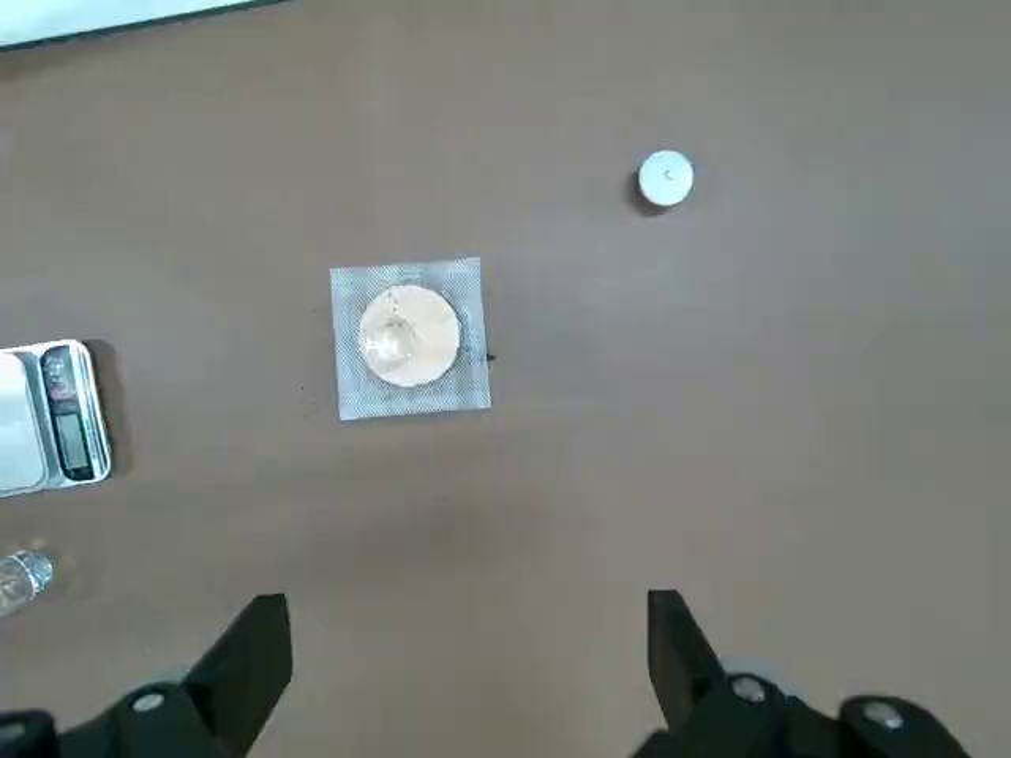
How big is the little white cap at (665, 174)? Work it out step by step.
Actual span ≈ 5.2 cm
Edge pixels: (665, 150), (665, 206)
Apparent span = 206 − 150 = 56 px
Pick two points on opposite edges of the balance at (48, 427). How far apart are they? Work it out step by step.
Actual span ≈ 14.8 cm
Edge pixels: (37, 345), (57, 489)
Apparent span = √((57 − 37)² + (489 − 345)²) = 145 px
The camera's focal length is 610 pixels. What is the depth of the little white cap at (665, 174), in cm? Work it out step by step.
Distance = focal length × actual span / apparent span = 610 × 5.2 / 56 = 56.6 cm
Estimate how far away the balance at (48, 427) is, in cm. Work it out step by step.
Distance = focal length × actual span / apparent span = 610 × 14.8 / 145 = 62.3 cm
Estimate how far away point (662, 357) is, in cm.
63.1
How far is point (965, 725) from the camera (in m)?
0.646
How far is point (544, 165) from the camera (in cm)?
62.1
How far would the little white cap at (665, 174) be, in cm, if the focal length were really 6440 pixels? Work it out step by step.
Distance = focal length × actual span / apparent span = 6440 × 5.2 / 56 = 598.0 cm
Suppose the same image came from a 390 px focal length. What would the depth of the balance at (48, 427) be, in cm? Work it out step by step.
Distance = focal length × actual span / apparent span = 390 × 14.8 / 145 = 39.8 cm
